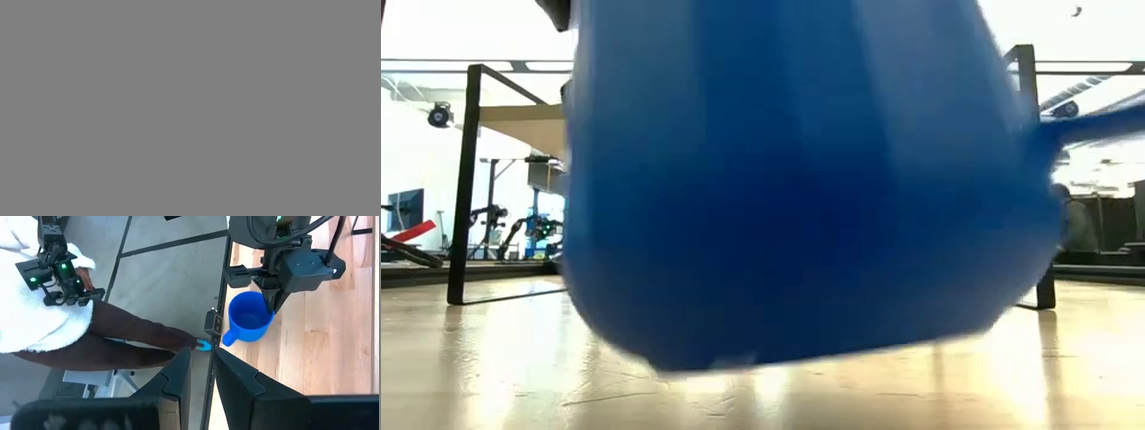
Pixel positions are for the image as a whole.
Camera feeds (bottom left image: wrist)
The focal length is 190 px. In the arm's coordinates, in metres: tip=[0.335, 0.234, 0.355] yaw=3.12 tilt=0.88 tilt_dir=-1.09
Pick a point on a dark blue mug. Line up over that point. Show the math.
Dark blue mug: at (249, 319)
Going straight down, the gripper lands at: (280, 388)
Offset right in the picture ≈ -0.035 m
Offset up in the picture ≈ 0.142 m
Picture right, in the arm's axes = (cos(yaw), sin(yaw)) = (cos(3.12), sin(3.12)) = (-1.000, 0.022)
Picture up, in the arm's axes = (-sin(yaw), cos(yaw)) = (-0.022, -1.000)
Move = offset right × picture right + offset up × picture up = -0.035 × (-1.000, 0.022) + 0.142 × (-0.022, -1.000) = (0.032, -0.143) m
New position = tip + move = (0.335, 0.234) + (0.032, -0.143) = (0.367, 0.091) m
Length of the move = √(0.032² + (-0.143)²) = 0.147 m
Lined up before moving (within 0.02 m)? 0.147 ≥ 0.02, so no
